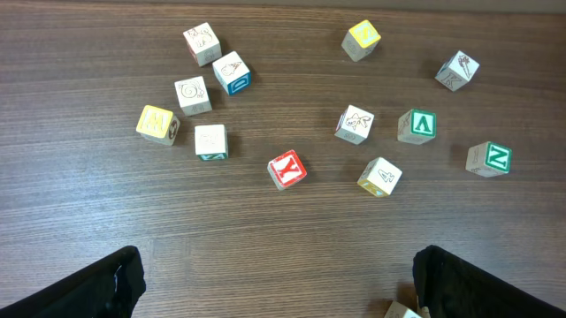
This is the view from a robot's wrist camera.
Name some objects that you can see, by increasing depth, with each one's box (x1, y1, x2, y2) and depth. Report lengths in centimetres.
1. wooden letter block: [136, 105, 180, 146]; 28.9 cm
2. wooden letter block: [195, 125, 228, 161]; 29.0 cm
3. wooden letter block: [267, 150, 307, 190]; 29.1 cm
4. wooden letter block: [357, 157, 402, 197]; 29.9 cm
5. wooden letter block: [174, 76, 212, 116]; 30.0 cm
6. wooden letter block: [335, 105, 374, 145]; 30.9 cm
7. wooden letter block: [213, 51, 251, 95]; 31.0 cm
8. wooden letter block: [183, 23, 222, 66]; 31.4 cm
9. wooden letter block: [466, 141, 512, 178]; 31.6 cm
10. wooden letter block: [398, 109, 436, 145]; 31.7 cm
11. wooden letter block: [341, 20, 381, 62]; 33.5 cm
12. wooden letter block: [435, 51, 479, 91]; 33.9 cm

